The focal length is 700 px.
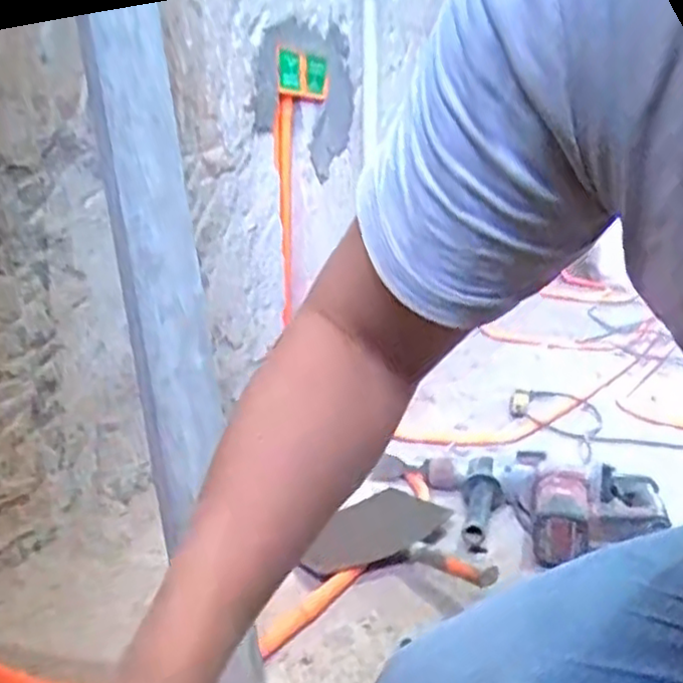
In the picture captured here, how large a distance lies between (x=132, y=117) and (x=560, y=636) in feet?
1.842

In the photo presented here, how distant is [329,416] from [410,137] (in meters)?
0.157

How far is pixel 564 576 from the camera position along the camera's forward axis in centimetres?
44.2

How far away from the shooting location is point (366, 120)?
1495 mm

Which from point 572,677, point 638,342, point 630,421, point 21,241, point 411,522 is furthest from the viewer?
point 638,342

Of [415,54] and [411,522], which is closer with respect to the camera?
[411,522]

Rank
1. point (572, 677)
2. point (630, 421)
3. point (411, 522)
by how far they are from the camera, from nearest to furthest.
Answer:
1. point (572, 677)
2. point (411, 522)
3. point (630, 421)

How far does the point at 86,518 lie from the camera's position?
99.5 cm

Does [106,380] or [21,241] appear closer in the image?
[21,241]

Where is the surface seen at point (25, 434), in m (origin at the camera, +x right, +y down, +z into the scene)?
(-0.411, 0.121, 0.911)

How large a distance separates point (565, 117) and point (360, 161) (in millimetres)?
1311

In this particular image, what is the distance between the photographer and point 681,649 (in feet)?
1.196

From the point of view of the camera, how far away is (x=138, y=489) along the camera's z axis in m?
1.082

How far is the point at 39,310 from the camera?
0.899m

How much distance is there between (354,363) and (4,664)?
1.998 ft

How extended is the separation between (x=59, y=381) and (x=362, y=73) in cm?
89.5

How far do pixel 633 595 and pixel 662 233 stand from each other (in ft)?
0.807

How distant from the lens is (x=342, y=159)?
1469mm

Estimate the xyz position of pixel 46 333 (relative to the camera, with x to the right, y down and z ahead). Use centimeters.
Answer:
(-38.4, -1.0, 91.2)

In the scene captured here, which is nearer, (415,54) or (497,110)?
(497,110)

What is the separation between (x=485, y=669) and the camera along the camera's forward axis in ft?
1.243

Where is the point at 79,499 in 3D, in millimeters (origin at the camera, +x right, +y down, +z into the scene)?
(-371, 224, 994)

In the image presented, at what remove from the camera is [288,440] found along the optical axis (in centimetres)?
37.8
